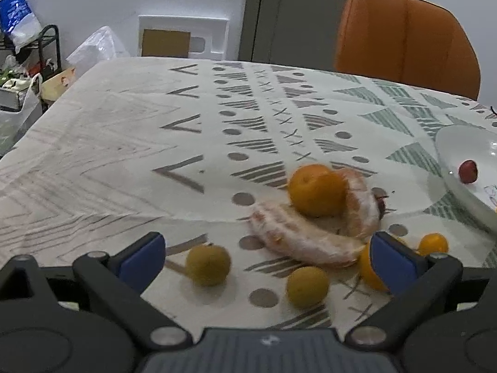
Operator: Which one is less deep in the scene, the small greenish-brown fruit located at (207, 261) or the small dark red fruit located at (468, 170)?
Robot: The small greenish-brown fruit.
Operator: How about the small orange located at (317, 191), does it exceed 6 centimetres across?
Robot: No.
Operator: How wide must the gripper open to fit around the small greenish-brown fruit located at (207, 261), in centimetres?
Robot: 2.7 centimetres.
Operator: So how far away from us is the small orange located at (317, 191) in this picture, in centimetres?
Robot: 24.7 centimetres.
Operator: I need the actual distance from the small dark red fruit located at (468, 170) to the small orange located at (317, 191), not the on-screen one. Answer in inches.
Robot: 7.6 inches.
